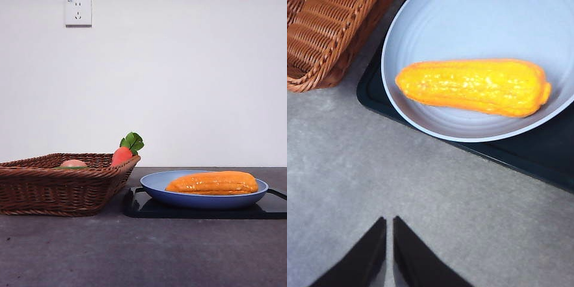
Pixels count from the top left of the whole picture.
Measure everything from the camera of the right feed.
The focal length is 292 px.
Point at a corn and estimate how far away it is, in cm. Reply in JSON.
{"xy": [474, 86], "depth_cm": 24.4}
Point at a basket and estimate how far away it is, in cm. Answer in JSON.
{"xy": [299, 39], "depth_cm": 40.3}
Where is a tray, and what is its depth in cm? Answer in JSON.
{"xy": [552, 165], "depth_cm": 24.0}
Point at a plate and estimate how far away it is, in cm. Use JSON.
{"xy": [467, 133], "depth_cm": 26.3}
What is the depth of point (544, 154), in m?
0.245
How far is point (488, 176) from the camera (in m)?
0.261
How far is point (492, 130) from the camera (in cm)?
25.3
